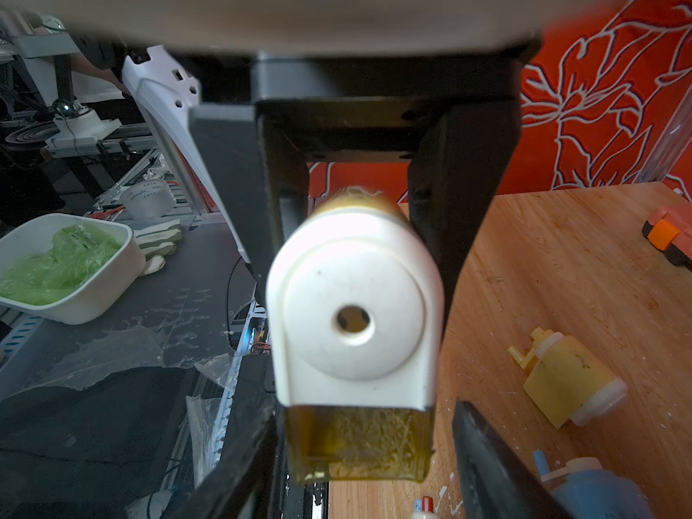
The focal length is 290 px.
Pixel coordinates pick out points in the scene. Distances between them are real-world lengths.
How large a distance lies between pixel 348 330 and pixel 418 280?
2.1cm

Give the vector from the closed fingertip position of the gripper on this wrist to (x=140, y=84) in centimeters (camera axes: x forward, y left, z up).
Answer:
(15.2, 17.5, 18.3)

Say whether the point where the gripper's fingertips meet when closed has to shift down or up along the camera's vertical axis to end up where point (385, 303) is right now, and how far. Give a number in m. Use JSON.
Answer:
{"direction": "up", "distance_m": 0.039}

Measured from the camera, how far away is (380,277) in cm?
6.6

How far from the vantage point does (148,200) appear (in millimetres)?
667

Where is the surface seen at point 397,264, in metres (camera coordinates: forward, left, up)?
(0.065, -0.012, -0.001)

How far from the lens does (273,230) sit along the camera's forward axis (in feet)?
0.293

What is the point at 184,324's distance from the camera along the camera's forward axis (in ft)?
1.502

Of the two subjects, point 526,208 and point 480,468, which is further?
point 526,208

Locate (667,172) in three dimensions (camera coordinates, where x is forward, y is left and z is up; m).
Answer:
(0.610, -0.737, 0.184)

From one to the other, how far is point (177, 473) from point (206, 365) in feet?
0.375

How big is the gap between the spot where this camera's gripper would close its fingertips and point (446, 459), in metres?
0.271

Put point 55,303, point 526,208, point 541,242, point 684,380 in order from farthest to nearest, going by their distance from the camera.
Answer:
1. point 526,208
2. point 541,242
3. point 55,303
4. point 684,380

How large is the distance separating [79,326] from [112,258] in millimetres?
106

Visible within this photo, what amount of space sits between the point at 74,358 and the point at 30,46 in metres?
0.514

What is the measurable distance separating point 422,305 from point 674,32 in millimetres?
791

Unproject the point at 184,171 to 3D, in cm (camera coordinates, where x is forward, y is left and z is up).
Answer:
(58.7, 31.2, 16.1)

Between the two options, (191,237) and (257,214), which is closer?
(257,214)

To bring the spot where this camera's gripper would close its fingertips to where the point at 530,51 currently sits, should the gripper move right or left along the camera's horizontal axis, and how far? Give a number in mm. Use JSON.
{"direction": "right", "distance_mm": 40}

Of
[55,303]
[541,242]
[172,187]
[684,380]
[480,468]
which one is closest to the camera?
[480,468]

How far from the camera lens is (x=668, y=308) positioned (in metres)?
0.386

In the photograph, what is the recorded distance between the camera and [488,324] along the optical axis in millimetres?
403

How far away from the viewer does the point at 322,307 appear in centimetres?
6.8

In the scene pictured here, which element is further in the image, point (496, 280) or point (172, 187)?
point (172, 187)

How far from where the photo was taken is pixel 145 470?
1.082 feet

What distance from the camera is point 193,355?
419 millimetres

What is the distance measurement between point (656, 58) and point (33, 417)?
1.100 m
